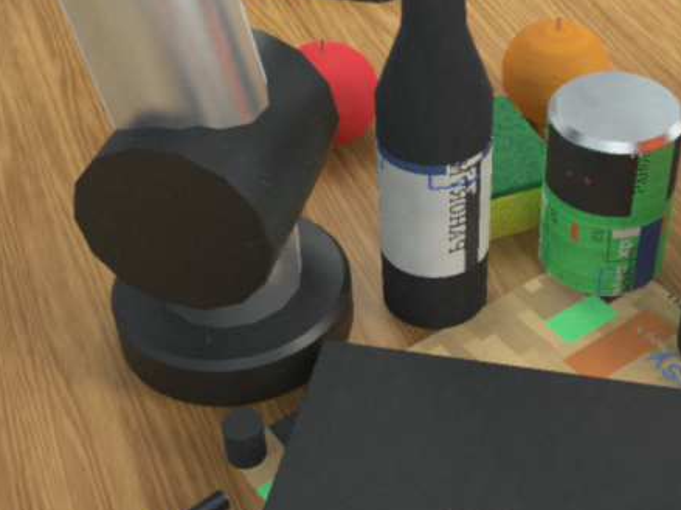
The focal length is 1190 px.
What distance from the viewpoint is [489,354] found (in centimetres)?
64.3

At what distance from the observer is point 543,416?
22.57 inches

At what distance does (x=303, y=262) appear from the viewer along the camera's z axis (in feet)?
2.161

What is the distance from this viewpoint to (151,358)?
0.619 meters

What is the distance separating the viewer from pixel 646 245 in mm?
645

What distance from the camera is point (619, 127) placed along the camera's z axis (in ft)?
1.989

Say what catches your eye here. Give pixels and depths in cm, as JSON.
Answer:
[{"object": "bottle", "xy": [433, 135], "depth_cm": 57.0}, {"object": "can", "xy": [608, 182], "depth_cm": 61.0}, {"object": "cap", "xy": [244, 437], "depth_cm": 58.2}]

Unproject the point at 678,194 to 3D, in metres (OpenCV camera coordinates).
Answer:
(0.215, -0.038, 0.738)

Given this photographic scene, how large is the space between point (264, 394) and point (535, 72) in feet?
0.935

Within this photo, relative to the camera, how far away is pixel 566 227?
64.5 centimetres

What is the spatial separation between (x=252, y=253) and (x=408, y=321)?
5.36 inches

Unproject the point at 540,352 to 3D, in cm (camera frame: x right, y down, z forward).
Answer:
(10.9, 5.3, 64.1)

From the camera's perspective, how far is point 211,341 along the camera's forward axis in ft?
2.028
